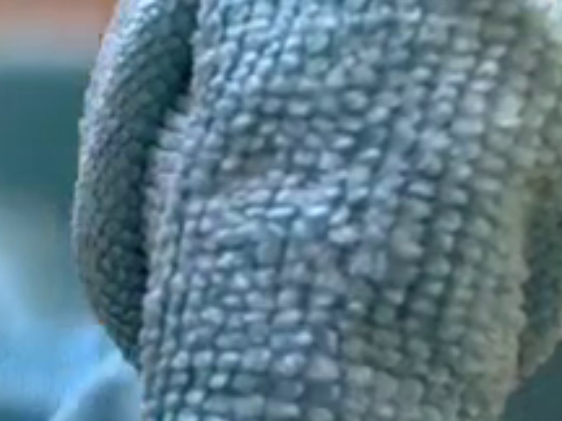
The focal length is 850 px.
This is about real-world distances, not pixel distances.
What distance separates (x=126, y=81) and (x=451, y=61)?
1.19 inches

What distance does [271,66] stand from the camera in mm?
73

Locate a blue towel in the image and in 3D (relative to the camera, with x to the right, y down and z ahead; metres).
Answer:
(313,271), at (0.002, 0.005, 0.066)

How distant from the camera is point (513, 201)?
0.231 ft

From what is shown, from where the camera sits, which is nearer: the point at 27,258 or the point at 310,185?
the point at 310,185

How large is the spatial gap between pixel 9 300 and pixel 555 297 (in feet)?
0.47

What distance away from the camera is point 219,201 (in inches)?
2.79

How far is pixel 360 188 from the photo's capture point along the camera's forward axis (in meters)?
0.07

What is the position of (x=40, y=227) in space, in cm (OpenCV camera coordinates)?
(-6.1, 0.4, 20.8)

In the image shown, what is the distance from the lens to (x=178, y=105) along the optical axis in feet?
0.26

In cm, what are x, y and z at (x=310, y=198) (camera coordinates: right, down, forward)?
(0.2, -0.1, 6.8)

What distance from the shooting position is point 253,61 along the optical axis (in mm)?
74

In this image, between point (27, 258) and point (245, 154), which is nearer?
point (245, 154)

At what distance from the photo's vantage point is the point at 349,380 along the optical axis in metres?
0.06

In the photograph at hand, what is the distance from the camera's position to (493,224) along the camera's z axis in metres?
0.07

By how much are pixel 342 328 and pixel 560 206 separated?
23 millimetres
